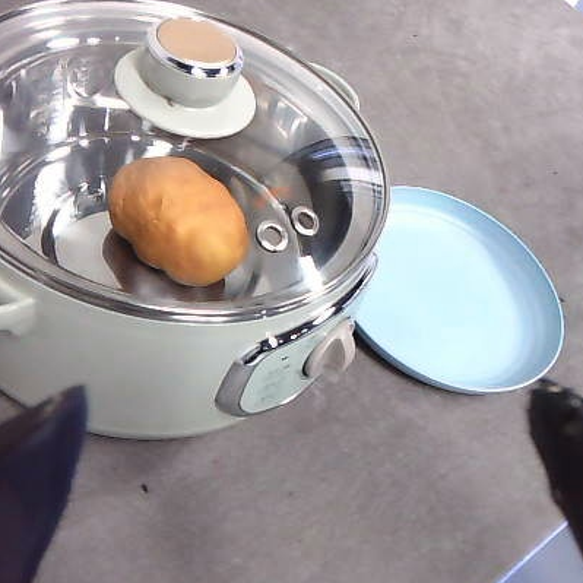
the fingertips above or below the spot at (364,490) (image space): Above
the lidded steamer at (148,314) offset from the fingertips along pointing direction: 14 centimeters
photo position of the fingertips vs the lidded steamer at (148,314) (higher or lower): Lower
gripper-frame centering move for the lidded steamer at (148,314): Left: 7 centimeters, then down: 5 centimeters
